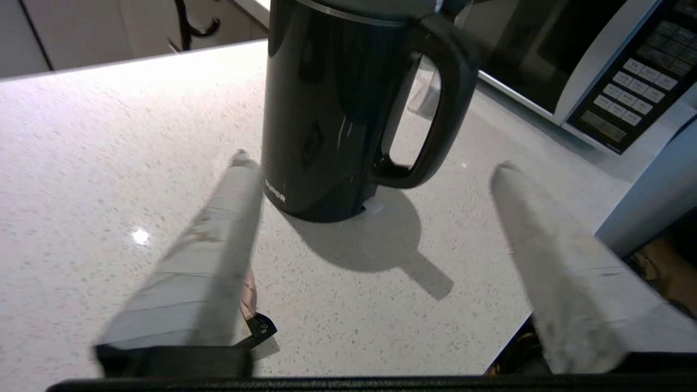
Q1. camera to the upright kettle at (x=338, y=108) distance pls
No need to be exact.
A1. approx. 30 cm

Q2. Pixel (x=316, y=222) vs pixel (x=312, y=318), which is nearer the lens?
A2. pixel (x=312, y=318)

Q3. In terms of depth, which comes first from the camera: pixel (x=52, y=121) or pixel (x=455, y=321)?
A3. pixel (x=455, y=321)

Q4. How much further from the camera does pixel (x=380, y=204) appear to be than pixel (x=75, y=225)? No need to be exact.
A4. approx. 10 cm

